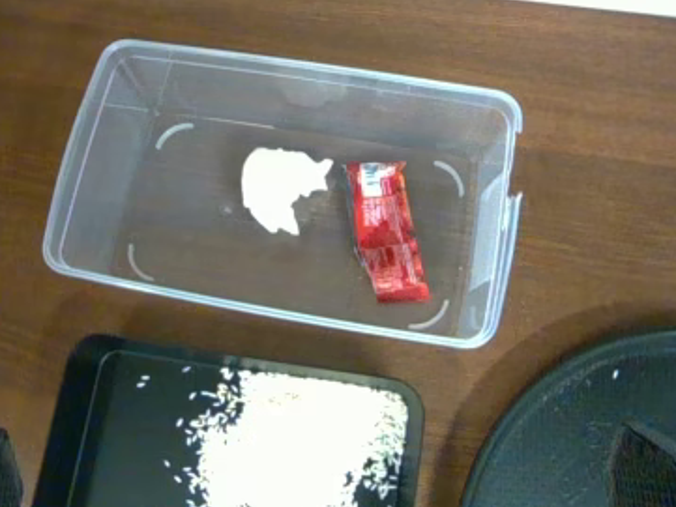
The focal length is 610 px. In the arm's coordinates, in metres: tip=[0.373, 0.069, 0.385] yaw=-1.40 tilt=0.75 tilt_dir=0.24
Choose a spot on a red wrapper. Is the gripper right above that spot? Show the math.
Red wrapper: pixel (384, 232)
Where the gripper would land: (345, 431)
Error right in the picture ~ 0.032 m
Error up in the picture ~ 0.157 m
Picture right, in the arm's axes = (cos(yaw), sin(yaw)) = (cos(-1.40), sin(-1.40)) = (0.170, -0.985)
Picture up, in the arm's axes = (-sin(yaw), cos(yaw)) = (0.985, 0.170)
Move = error right * picture right + error up * picture up = 0.032 * (0.170, -0.985) + 0.157 * (0.985, 0.170) = (0.160, -0.005) m
Target = tip + move = (0.373, 0.069) + (0.160, -0.005) = (0.533, 0.064) m
Length of the move = sqrt(0.160**2 + (-0.005)**2) = 0.160 m
Lined up (within 0.02 m)? 0.160 >= 0.02, so no
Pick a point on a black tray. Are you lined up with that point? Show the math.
Black tray: pixel (105, 483)
Where the gripper would land: (345, 431)
Error right in the picture ~ -0.187 m
Error up in the picture ~ -0.042 m
Picture right, in the arm's axes = (cos(yaw), sin(yaw)) = (cos(-1.40), sin(-1.40)) = (0.170, -0.985)
Picture up, in the arm's axes = (-sin(yaw), cos(yaw)) = (0.985, 0.170)
Move = error right * picture right + error up * picture up = -0.187 * (0.170, -0.985) + (-0.042) * (0.985, 0.170) = (-0.073, 0.177) m
Target = tip + move = (0.373, 0.069) + (-0.073, 0.177) = (0.300, 0.246) m
Length of the move = sqrt((-0.073)**2 + 0.177**2) = 0.191 m
Lined up (within 0.02 m)? 0.191 >= 0.02, so no
